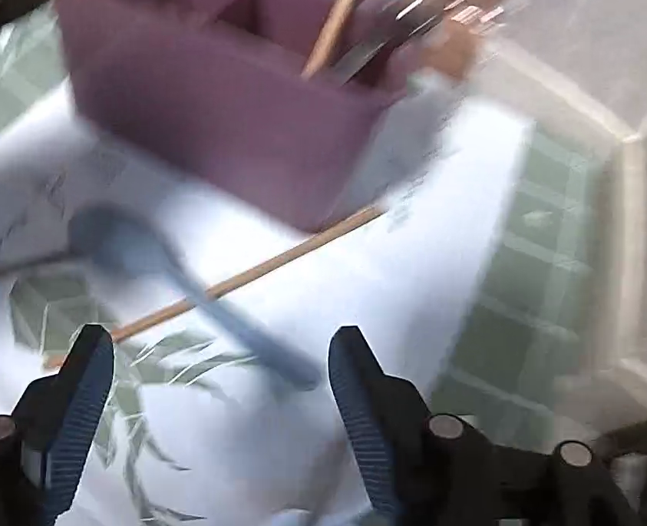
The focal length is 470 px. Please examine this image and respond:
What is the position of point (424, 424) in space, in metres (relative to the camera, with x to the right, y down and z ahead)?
(0.020, 0.031, 0.086)

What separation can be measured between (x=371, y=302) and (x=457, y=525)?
194 millimetres

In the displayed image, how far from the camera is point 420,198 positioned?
29.4 centimetres

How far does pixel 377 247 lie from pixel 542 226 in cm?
11.8

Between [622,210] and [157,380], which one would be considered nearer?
[157,380]

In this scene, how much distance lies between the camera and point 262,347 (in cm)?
22.8

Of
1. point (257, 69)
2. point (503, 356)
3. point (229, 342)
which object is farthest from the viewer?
point (503, 356)

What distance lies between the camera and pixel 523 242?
0.286 metres

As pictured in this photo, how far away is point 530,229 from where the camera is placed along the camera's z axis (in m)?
0.290

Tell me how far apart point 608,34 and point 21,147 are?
408mm

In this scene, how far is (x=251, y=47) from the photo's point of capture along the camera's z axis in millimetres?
171

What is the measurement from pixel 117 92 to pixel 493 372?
0.826 ft

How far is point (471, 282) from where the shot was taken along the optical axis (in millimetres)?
271

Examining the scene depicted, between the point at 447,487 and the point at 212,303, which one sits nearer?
the point at 447,487

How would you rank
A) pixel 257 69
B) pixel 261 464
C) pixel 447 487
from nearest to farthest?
pixel 447 487
pixel 257 69
pixel 261 464

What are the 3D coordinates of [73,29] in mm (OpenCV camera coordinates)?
(-123, -119, 194)

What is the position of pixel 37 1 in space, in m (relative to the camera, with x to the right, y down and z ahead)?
(-0.230, -0.218, 0.297)

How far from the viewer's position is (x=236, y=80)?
0.611ft

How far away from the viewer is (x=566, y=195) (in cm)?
30.5

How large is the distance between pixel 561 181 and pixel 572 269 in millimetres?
74

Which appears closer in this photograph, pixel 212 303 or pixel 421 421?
pixel 421 421

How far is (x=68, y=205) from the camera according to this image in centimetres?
23.3

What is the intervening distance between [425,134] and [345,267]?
0.414 feet
